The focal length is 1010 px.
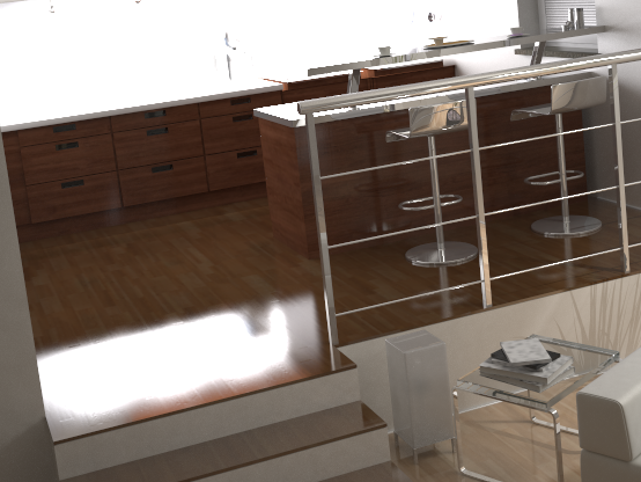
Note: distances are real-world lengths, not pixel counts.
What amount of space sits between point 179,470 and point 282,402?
19.9 inches

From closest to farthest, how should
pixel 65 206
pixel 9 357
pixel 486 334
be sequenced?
pixel 9 357 → pixel 486 334 → pixel 65 206

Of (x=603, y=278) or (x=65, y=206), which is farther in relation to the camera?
(x=65, y=206)

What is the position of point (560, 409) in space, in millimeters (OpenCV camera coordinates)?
(1060, 734, 4608)

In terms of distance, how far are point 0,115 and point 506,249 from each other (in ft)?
12.4

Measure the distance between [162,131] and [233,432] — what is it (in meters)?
3.36

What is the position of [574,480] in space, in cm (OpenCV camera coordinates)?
(97, 90, 402)

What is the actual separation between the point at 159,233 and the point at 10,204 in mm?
2859

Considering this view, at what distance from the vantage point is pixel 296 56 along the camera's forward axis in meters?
7.81

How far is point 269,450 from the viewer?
3856 mm

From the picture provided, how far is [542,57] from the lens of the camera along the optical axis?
19.5ft

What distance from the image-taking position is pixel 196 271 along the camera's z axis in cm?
567

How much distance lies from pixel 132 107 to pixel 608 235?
3211 mm

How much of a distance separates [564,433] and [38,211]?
3.85 meters

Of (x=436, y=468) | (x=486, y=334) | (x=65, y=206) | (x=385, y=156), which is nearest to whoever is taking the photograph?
(x=436, y=468)

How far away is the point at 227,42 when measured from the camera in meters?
7.41

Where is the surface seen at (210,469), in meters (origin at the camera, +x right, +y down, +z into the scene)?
(-0.40, 0.81, 3.76)

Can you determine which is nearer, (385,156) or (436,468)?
(436,468)

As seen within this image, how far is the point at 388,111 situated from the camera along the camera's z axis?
5652 mm

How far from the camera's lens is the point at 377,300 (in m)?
4.88

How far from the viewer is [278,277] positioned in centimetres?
541

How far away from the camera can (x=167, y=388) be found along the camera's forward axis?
4.12 metres

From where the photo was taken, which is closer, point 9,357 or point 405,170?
point 9,357
